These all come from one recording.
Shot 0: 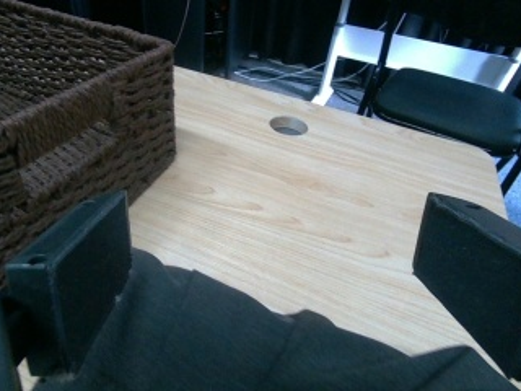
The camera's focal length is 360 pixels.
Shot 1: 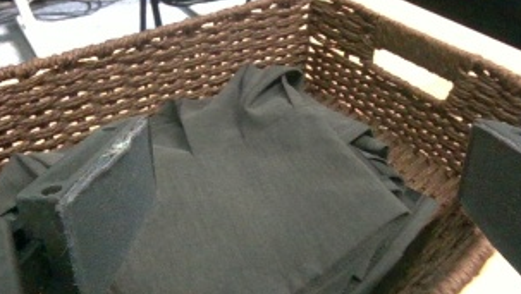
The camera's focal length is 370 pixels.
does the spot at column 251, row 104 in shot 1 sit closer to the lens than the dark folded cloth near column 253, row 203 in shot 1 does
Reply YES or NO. NO
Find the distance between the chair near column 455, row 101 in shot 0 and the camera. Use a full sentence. The distance between the lens and the chair near column 455, row 101 in shot 0 is 102.7 centimetres.
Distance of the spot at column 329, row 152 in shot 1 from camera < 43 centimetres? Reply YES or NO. YES
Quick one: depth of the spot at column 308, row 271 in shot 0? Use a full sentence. The spot at column 308, row 271 in shot 0 has a depth from the camera of 28.4 centimetres.
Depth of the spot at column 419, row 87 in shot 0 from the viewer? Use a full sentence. Judging by eye, the spot at column 419, row 87 in shot 0 is 108.1 centimetres from the camera.
